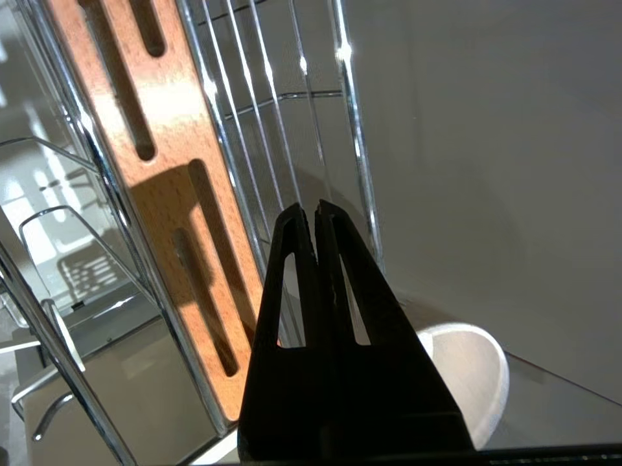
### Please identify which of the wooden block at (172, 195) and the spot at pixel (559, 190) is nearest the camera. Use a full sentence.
Between the wooden block at (172, 195) and the spot at pixel (559, 190), the lens is nearest to the wooden block at (172, 195).

